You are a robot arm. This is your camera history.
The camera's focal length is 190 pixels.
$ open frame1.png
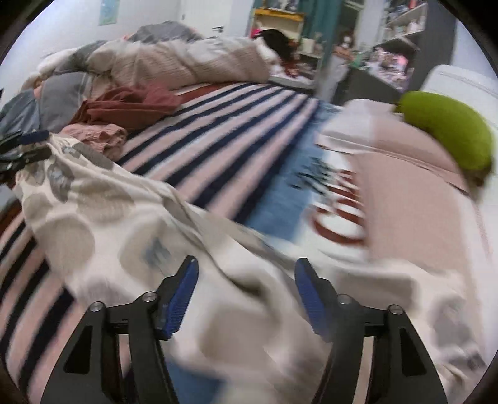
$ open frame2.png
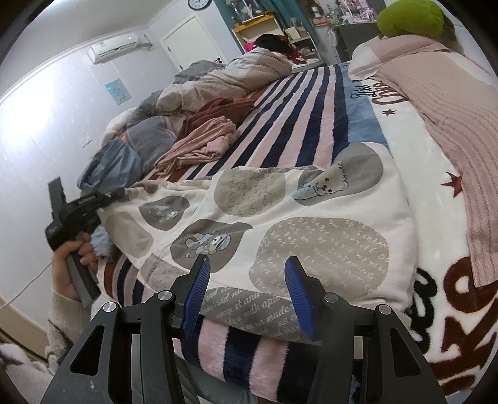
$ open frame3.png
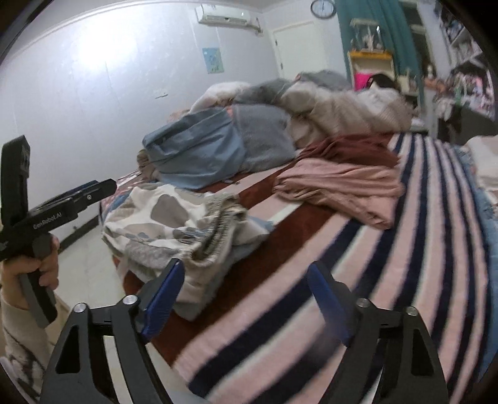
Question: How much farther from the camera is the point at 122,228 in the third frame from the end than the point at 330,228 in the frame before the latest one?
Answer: 0.056 metres

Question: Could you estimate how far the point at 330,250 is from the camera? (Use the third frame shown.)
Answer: 0.279 metres

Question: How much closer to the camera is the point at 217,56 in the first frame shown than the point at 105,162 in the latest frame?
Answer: 0.966 metres

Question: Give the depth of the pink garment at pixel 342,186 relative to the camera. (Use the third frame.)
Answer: 0.347 metres

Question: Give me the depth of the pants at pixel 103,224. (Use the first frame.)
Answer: 0.211 metres

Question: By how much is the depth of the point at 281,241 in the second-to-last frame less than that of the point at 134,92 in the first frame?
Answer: 0.155 metres

